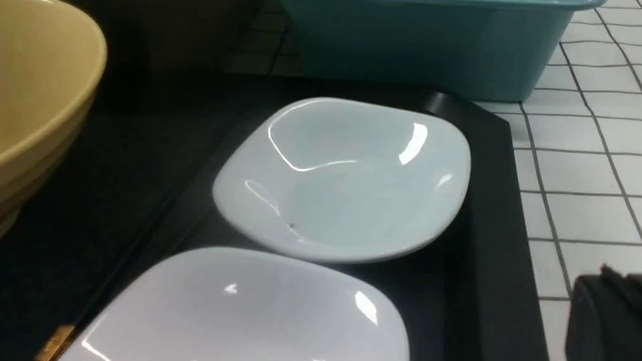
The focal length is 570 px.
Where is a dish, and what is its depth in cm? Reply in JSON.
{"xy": [233, 315], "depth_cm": 24.6}
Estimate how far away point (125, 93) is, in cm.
40.9
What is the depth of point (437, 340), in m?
0.255
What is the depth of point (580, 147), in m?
0.377
